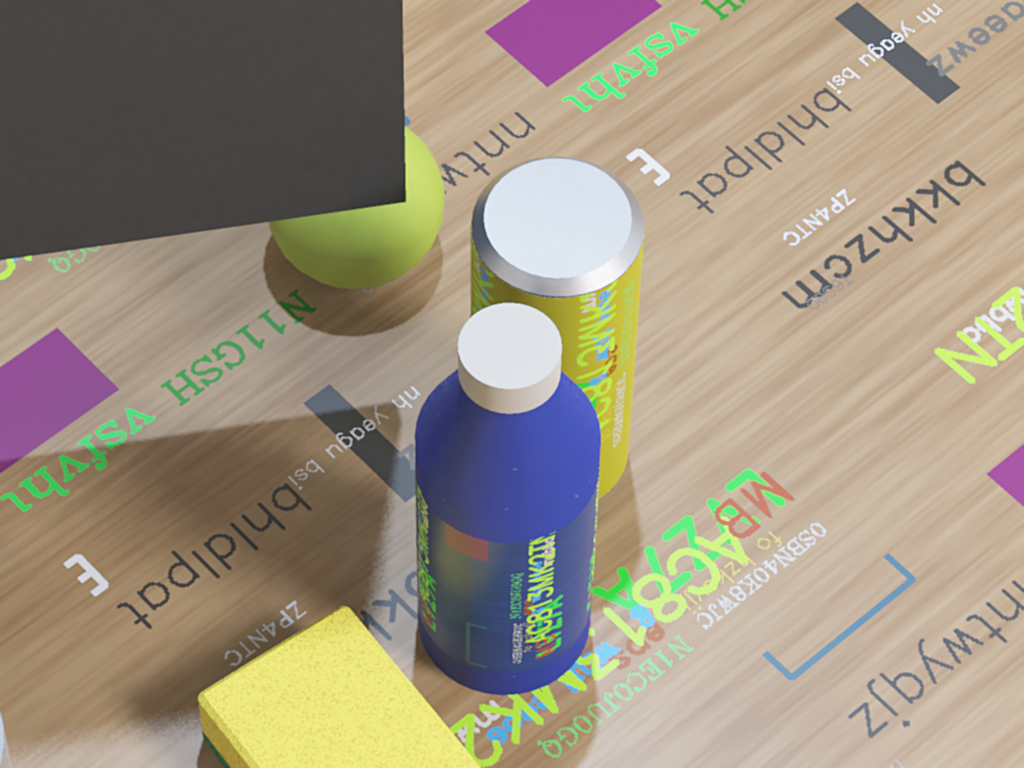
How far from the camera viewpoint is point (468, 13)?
4.481 feet

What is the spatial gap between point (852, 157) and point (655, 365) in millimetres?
114

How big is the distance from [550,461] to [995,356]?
0.233 meters

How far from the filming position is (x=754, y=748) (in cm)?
120.1

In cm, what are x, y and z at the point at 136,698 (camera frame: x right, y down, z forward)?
(-12.0, 10.1, 120.8)

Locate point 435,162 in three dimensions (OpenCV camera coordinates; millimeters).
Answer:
(-26, -75, 1280)

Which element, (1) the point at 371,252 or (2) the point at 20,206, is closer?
(2) the point at 20,206

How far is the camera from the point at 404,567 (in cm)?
123.6

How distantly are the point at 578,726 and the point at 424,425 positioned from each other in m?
0.132

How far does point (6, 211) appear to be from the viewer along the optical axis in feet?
3.827

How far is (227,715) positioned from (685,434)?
0.638 ft

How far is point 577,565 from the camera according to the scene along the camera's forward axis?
3.816ft

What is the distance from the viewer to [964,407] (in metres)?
1.274

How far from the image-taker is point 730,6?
1.369 m

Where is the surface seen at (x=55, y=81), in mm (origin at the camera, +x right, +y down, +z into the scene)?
(-136, -90, 1119)

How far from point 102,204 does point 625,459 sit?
7.83 inches

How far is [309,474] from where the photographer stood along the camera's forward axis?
4.120ft

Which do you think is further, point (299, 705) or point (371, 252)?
point (371, 252)

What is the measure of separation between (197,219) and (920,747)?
285 millimetres

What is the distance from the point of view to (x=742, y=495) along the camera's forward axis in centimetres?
125.3
